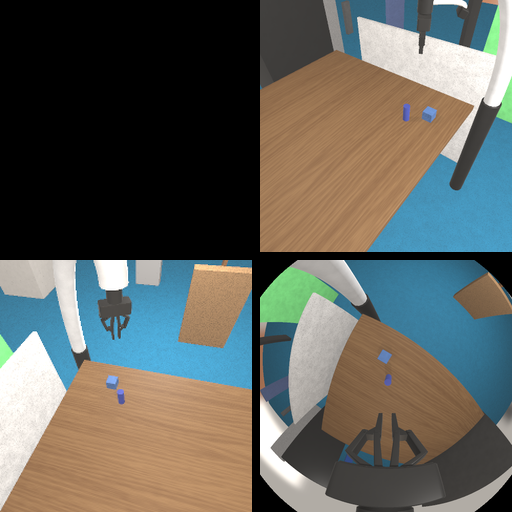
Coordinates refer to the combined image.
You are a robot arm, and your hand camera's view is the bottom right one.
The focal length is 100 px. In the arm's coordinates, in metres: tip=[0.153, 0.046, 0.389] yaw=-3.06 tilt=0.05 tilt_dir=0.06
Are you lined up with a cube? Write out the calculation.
Cube: pixel (384, 356)
Going straight down, the gripper lands at: (391, 370)
Error right in the picture ≈ -0.029 m
Error up in the picture ≈ 0.068 m
Picture right, in the arm's axes = (cos(yaw), sin(yaw)) = (cos(-3.06), sin(-3.06)) = (-0.997, -0.082)
Picture up, in the arm's axes = (-sin(yaw), cos(yaw)) = (0.082, -0.997)
Move = error right × picture right + error up × picture up = -0.029 × (-0.997, -0.082) + 0.068 × (0.082, -0.997) = (0.034, -0.065) m
Goal = tip + move = (0.153, 0.046) + (0.034, -0.065) = (0.187, -0.019) m
Length of the move = √(0.034² + (-0.065)²) = 0.073 m
Lined up (within 0.02 m)? 0.073 ≥ 0.02, so no
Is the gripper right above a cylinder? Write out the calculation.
Cylinder: pixel (388, 379)
Going straight down, the gripper lands at: (391, 370)
Error right in the picture ≈ -0.011 m
Error up in the picture ≈ -0.024 m
Picture right, in the arm's axes = (cos(yaw), sin(yaw)) = (cos(-3.06), sin(-3.06)) = (-0.997, -0.082)
Picture up, in the arm's axes = (-sin(yaw), cos(yaw)) = (0.082, -0.997)
Move = error right × picture right + error up × picture up = -0.011 × (-0.997, -0.082) + (-0.024) × (0.082, -0.997) = (0.009, 0.025) m
Goal = tip + move = (0.153, 0.046) + (0.009, 0.025) = (0.162, 0.071) m
Length of the move = √(0.009² + 0.025²) = 0.027 m
Lined up (within 0.02 m)? 0.027 ≥ 0.02, so no
